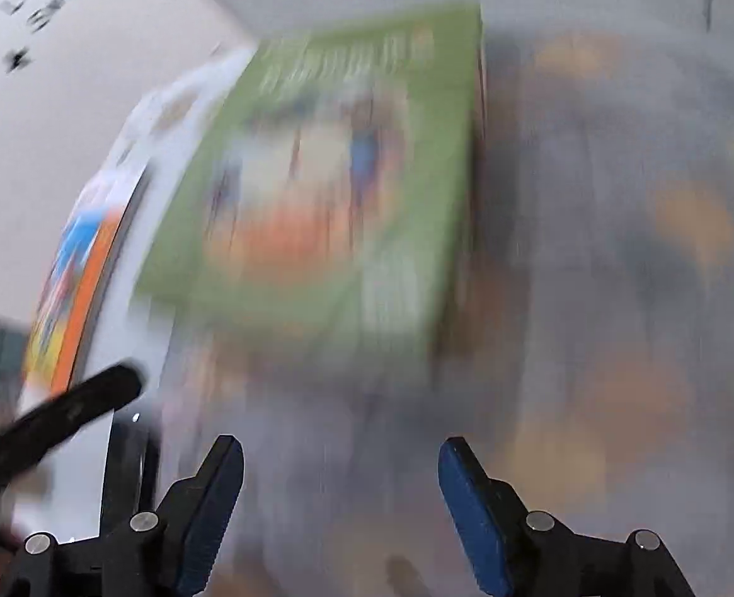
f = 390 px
Which one is deeper in the image, the orange-edged book at column 82, row 277 or the green book at column 334, row 182?

Farther: the orange-edged book

What's the camera depth reading for the spot at pixel column 198, row 487?

7.9 cm, roughly.

Of the spot at pixel column 101, row 429 and the spot at pixel column 515, row 215, which is a longer way from the camera?

My answer is the spot at pixel column 101, row 429.

please estimate depth for the spot at pixel column 124, row 152

Maybe 44.9 cm.

